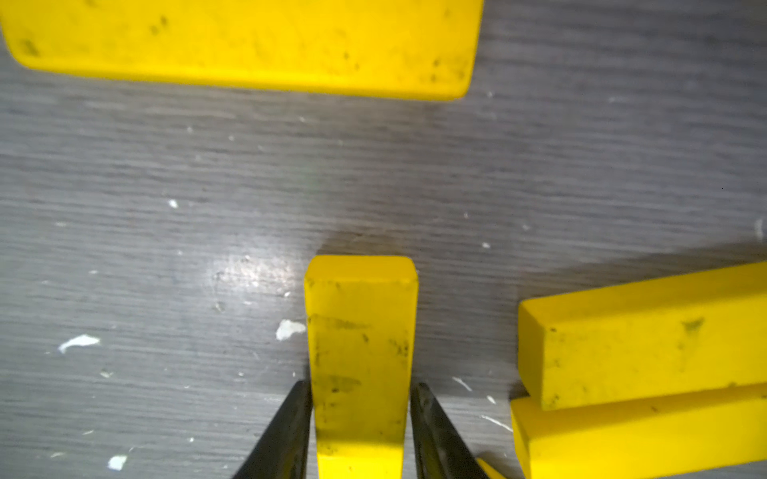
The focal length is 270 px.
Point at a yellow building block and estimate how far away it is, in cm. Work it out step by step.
Location: (672, 335)
Edges: (638, 282), (653, 396)
Size in pixels = sqrt((653 - 638)^2 + (396 - 282)^2) = 115 px
Real size: about 3.2 cm
Depth = focal length * real size / size in pixels = 270 * 3.2 / 115 = 7.5 cm
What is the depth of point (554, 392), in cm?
7.8
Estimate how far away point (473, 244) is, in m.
0.077
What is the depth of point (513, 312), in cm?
8.5
